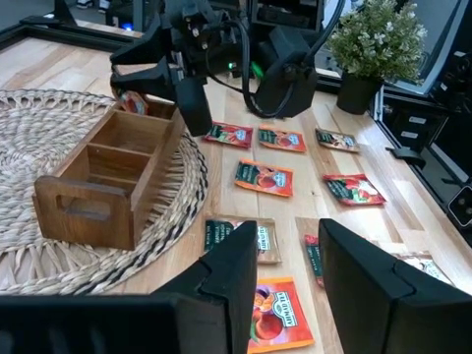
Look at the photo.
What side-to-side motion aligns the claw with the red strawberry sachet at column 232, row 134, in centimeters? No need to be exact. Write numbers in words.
Six centimetres to the left.
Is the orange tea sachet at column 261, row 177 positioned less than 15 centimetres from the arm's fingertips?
No.
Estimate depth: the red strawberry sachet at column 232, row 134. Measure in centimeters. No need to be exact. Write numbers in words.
Forty-nine centimetres.
